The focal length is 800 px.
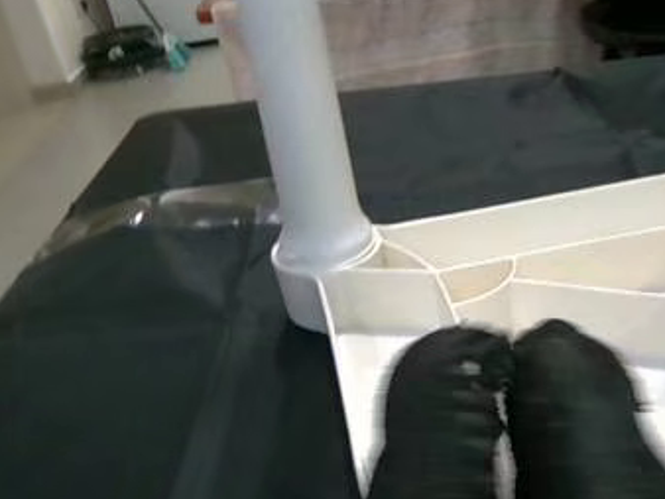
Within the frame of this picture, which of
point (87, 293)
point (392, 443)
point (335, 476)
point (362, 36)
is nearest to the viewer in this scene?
point (392, 443)

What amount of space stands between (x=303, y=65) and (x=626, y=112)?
0.32 meters

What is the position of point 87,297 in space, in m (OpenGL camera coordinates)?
(-0.125, -0.026, -0.422)

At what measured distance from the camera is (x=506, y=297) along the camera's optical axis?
1.026 ft

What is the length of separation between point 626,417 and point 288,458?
230mm

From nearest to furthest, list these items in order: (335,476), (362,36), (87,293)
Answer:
(335,476), (87,293), (362,36)

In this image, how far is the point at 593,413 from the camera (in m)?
0.07

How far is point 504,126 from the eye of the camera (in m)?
0.54

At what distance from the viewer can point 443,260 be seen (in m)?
0.35

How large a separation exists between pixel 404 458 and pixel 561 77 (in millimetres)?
593

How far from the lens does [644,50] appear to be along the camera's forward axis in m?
0.87

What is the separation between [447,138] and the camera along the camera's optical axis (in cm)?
54.0

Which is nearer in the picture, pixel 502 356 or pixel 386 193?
pixel 502 356

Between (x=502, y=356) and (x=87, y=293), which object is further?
(x=87, y=293)

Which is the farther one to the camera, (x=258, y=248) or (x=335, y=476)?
(x=258, y=248)

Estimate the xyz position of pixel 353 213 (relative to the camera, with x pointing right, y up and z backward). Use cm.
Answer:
(0.8, 1.5, -32.8)

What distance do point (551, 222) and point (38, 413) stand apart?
0.776ft

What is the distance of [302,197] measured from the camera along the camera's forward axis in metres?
0.32

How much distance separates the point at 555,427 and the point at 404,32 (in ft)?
3.60

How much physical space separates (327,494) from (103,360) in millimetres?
144

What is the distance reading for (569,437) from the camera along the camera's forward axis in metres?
0.07

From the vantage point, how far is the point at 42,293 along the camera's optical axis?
434 millimetres

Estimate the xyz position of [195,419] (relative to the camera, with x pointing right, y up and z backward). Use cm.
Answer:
(-5.5, -6.8, -32.0)
